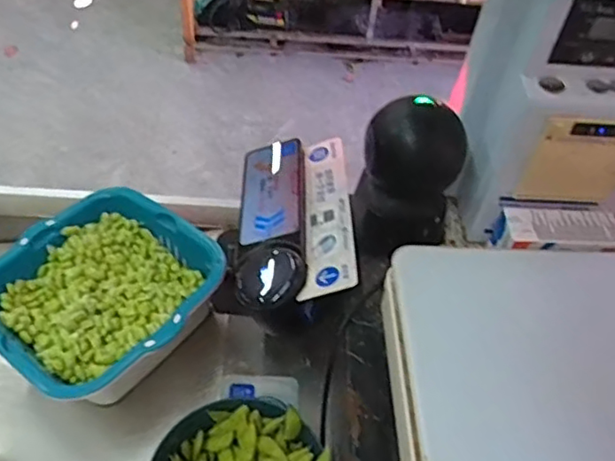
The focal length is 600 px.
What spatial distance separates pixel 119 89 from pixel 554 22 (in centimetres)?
225.7

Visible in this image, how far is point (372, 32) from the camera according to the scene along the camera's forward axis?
8.941 ft

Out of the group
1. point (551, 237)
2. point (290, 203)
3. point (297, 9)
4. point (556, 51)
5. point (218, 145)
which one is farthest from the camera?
point (297, 9)

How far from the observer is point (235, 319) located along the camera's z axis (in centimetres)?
69.1

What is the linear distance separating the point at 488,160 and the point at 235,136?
186.4cm

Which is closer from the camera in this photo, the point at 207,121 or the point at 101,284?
the point at 101,284

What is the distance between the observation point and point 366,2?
8.956ft

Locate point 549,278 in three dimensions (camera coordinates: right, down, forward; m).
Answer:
(0.203, 0.040, 0.499)

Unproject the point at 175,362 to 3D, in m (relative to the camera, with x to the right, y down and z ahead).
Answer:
(-0.148, 0.148, 0.673)

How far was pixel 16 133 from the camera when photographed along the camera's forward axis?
221.8 centimetres

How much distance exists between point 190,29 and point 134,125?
51.3 cm

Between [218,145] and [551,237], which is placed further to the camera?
[218,145]

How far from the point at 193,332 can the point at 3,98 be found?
206.6 cm

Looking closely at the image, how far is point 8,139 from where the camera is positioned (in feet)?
7.159

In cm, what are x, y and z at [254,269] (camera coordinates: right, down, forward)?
(-5.5, 4.0, 62.1)

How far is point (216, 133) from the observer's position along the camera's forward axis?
2356mm

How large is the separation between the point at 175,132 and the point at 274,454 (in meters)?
1.944

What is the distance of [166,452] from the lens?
1.695ft

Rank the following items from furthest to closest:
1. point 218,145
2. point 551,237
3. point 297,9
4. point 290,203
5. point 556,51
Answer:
1. point 297,9
2. point 218,145
3. point 290,203
4. point 551,237
5. point 556,51

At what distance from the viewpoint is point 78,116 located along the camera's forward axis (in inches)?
91.63

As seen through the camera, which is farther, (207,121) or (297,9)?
(297,9)

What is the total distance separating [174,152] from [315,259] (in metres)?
1.734

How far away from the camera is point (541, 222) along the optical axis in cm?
55.0
